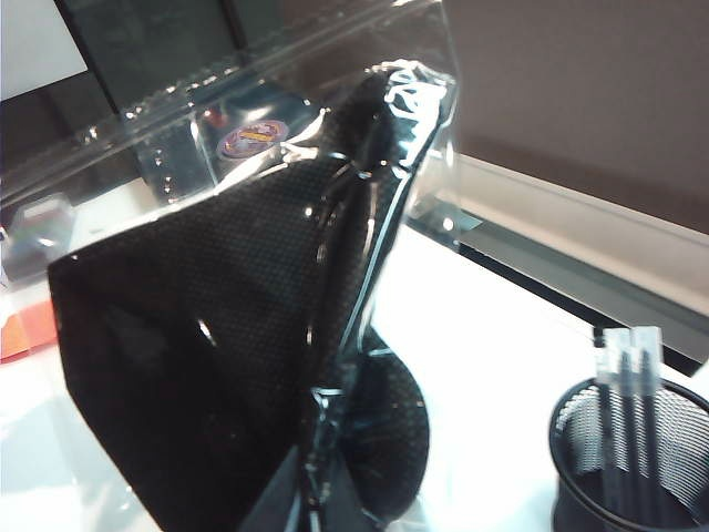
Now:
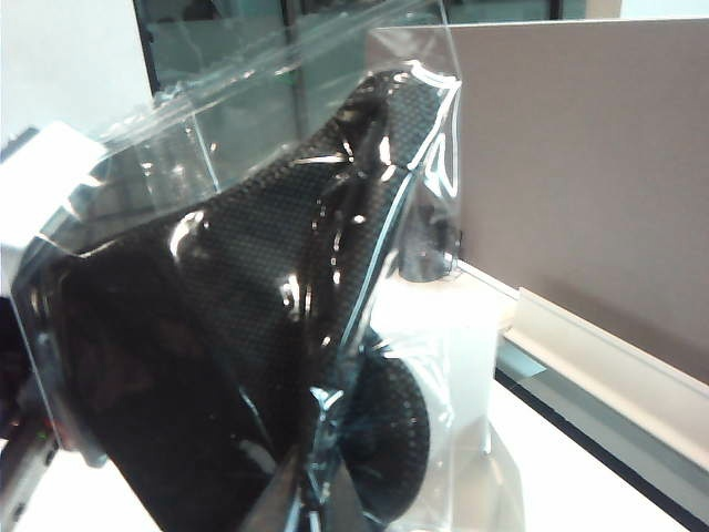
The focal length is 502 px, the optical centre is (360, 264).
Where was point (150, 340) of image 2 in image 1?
moved
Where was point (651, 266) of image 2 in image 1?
[557, 105]
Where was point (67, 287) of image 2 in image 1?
moved
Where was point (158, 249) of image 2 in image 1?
moved
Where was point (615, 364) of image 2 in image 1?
[539, 203]
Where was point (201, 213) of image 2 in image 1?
moved
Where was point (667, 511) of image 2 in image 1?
[582, 315]
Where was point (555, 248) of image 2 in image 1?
[478, 108]
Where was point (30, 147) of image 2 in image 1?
out of view
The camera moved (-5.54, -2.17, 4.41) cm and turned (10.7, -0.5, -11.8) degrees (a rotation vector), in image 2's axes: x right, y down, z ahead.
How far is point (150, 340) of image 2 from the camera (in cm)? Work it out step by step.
Match in image 1: it moved, so can't triangulate
Depth by eye ≈ 9.8 cm
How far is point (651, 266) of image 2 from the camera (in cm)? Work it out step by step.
Match in image 1: (557, 105)
Lens distortion: small
With the camera's turn undone = (557, 105) rotated by (-10.7, 0.5, 11.8) degrees = (574, 245)
Shift in x = 574 - 651 = -77 px
Pixels from centre = 574 - 360 = 214 px
Depth = (focal length × move right - pixels from centre × move ahead) / shift = (502 × (-5.54) - 214 × 4.41) / (-77) = (-2781.08 - 943.74) / (-77) = -3724.82 / (-77) = 48.4 cm
